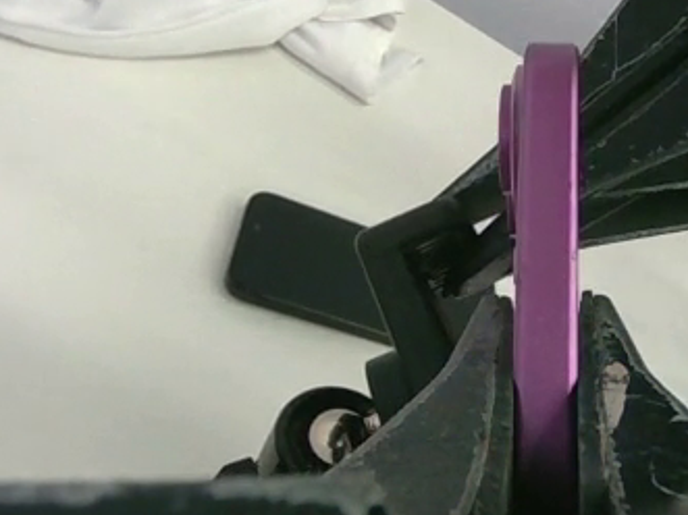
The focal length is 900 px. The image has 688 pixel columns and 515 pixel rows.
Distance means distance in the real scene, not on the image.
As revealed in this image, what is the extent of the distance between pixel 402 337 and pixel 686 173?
7.4 cm

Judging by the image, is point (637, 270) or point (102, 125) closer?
point (102, 125)

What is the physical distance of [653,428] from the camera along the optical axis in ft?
0.281

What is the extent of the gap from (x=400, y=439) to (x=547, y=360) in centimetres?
2.3

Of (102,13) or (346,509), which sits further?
(102,13)

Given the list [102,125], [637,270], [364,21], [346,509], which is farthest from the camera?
[364,21]

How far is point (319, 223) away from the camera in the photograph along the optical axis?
1.663 feet

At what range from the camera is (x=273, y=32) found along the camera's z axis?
588 mm

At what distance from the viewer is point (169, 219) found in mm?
484

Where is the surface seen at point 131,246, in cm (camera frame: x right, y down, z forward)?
(-9.8, -0.6, 46.7)

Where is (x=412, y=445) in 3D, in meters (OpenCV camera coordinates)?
(0.007, 0.018, 0.088)

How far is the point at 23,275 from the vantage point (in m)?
0.437

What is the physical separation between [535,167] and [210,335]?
13.81 inches

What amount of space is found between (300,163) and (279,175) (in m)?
0.018

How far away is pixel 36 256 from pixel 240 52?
8.07 inches

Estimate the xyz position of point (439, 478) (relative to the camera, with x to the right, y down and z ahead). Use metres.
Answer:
(0.008, 0.019, 0.078)

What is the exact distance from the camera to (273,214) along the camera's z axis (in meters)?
0.499

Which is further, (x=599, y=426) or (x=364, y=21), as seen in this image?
(x=364, y=21)

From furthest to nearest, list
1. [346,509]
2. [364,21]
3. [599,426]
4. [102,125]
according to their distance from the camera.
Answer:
[364,21], [102,125], [599,426], [346,509]

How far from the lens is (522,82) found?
0.375ft

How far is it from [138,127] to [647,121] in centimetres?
38.2

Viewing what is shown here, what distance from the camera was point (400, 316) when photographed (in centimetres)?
19.2

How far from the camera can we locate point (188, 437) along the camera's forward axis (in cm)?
41.2
